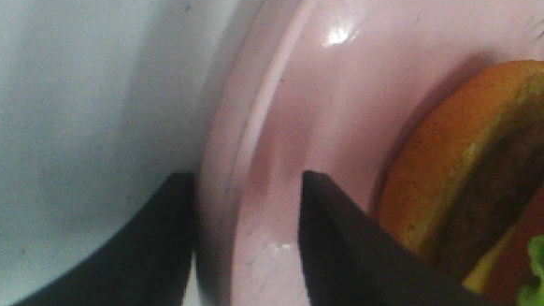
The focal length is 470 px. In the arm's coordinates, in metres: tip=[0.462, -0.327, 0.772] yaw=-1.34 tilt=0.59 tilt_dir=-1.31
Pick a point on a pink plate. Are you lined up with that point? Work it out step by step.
Pink plate: pixel (366, 50)
Going straight down, the gripper lands at: (239, 203)
Offset right in the image ≈ 0.044 m
Offset up in the image ≈ 0.036 m
Image right, in the arm's axes = (cos(yaw), sin(yaw)) = (cos(-1.34), sin(-1.34)) = (0.229, -0.973)
Image up, in the arm's axes = (-sin(yaw), cos(yaw)) = (0.973, 0.229)
Move = offset right * image right + offset up * image up = 0.044 * (0.229, -0.973) + 0.036 * (0.973, 0.229) = (0.045, -0.035) m
New position = tip + move = (0.462, -0.327) + (0.045, -0.035) = (0.507, -0.362) m
Length of the move = sqrt(0.045^2 + (-0.035)^2) = 0.057 m
Lined up (within 0.02 m)? 0.057 >= 0.02, so no
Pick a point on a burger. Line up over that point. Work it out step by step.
Burger: pixel (470, 172)
Going straight down, the gripper lands at: (239, 203)
Offset right in the image ≈ 0.065 m
Offset up in the image ≈ 0.001 m
Image right, in the arm's axes = (cos(yaw), sin(yaw)) = (cos(-1.34), sin(-1.34)) = (0.229, -0.973)
Image up, in the arm's axes = (-sin(yaw), cos(yaw)) = (0.973, 0.229)
Move = offset right * image right + offset up * image up = 0.065 * (0.229, -0.973) + 0.001 * (0.973, 0.229) = (0.016, -0.063) m
New position = tip + move = (0.462, -0.327) + (0.016, -0.063) = (0.478, -0.390) m
Length of the move = sqrt(0.016^2 + (-0.063)^2) = 0.065 m
Lined up already (within 0.02 m)? 0.065 >= 0.02, so no
